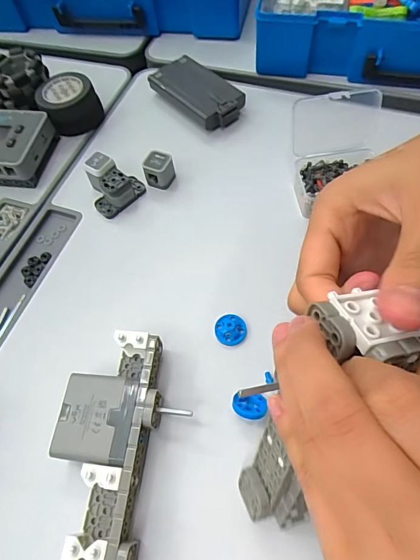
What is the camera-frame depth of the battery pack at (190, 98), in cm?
43.6
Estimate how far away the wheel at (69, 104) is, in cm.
43.2
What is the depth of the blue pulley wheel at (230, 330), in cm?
31.1
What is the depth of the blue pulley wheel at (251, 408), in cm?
27.5
